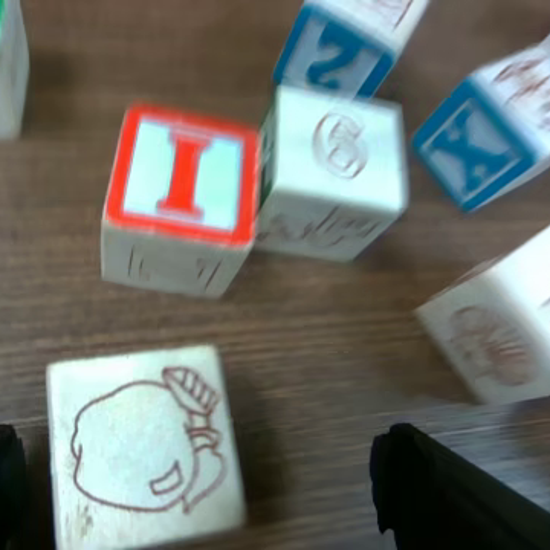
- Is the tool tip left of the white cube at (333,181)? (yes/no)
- yes
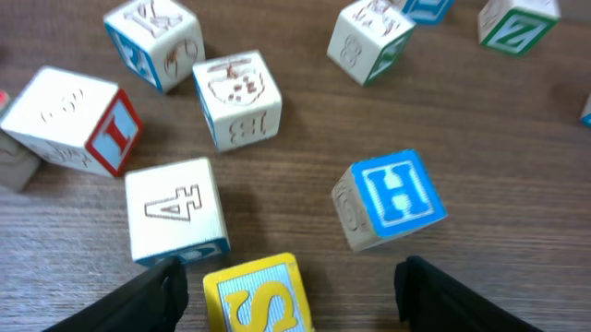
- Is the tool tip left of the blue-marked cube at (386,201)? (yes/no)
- yes
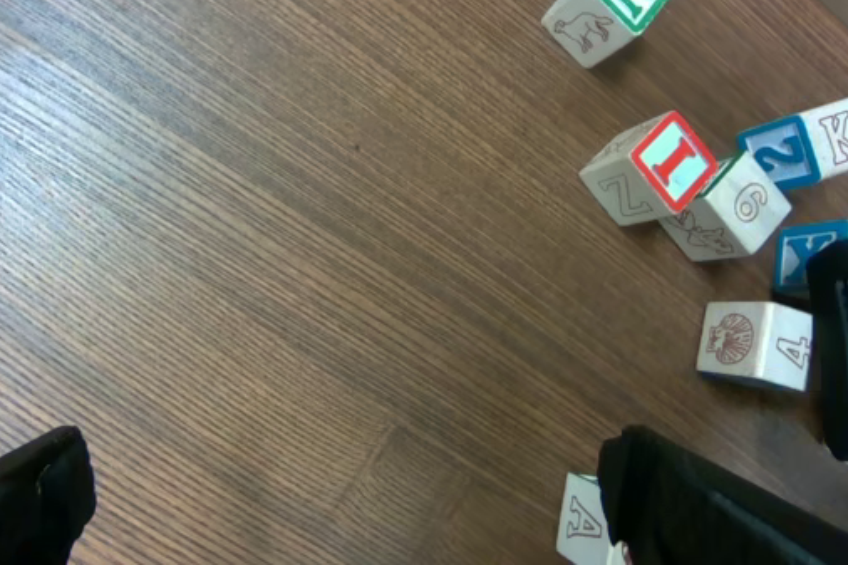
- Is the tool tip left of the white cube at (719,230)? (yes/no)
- yes
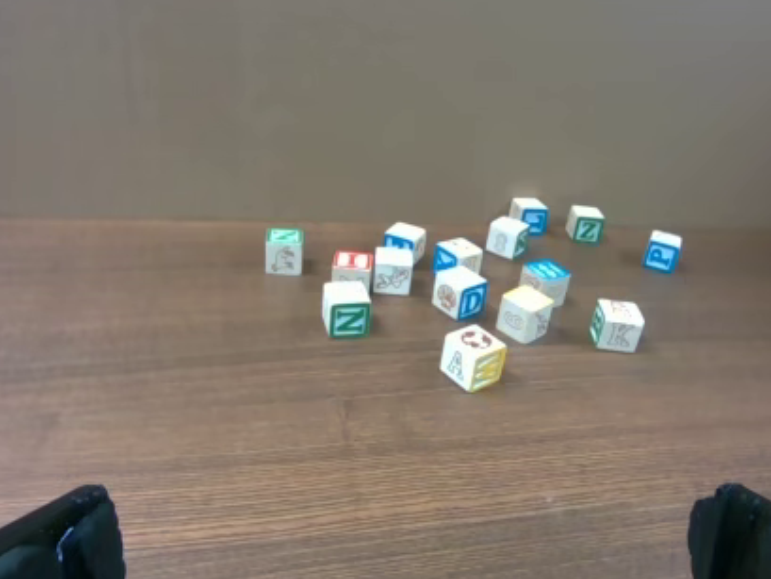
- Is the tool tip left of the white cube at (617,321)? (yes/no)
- yes
